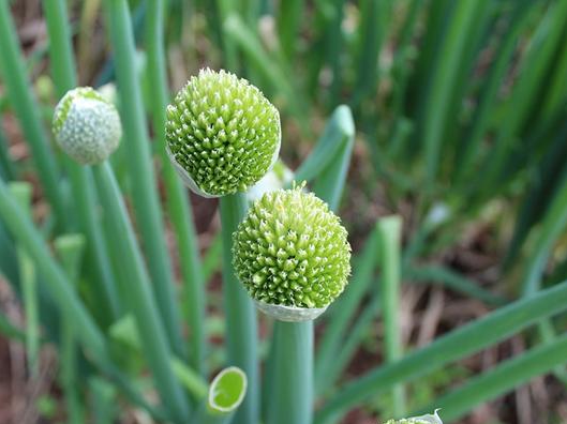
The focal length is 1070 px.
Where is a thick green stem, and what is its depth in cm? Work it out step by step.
Location: (140, 296)
Endpoints: (100, 165), (179, 422)
Size in the image = √((179 − 100)² + (422 − 165)²) = 269 px
Physical size ≈ 11.0 cm
Depth = focal length × physical size / size in the image = 1070 × 11.0 / 269 = 43.8 cm
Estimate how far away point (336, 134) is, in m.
0.399
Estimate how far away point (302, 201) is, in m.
0.319
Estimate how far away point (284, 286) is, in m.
0.319
